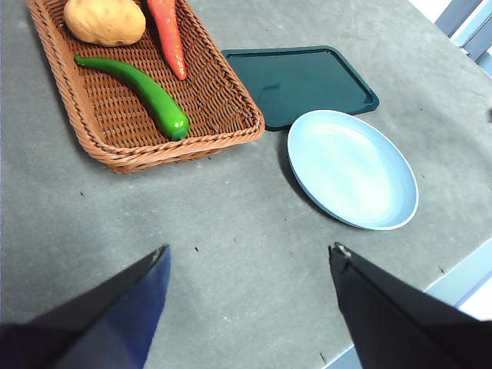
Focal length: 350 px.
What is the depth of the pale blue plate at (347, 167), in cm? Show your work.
Real size ≈ 20.0 cm
Opposite edges: (298, 117), (404, 223)
Apparent size = √((404 − 298)² + (223 − 117)²) = 150 px
Distance from the camera = focal length × real size ÷ apparent size = 350 × 20.0 ÷ 150 = 46.7 cm
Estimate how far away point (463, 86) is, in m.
0.804
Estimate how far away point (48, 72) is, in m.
0.410
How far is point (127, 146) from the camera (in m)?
0.375
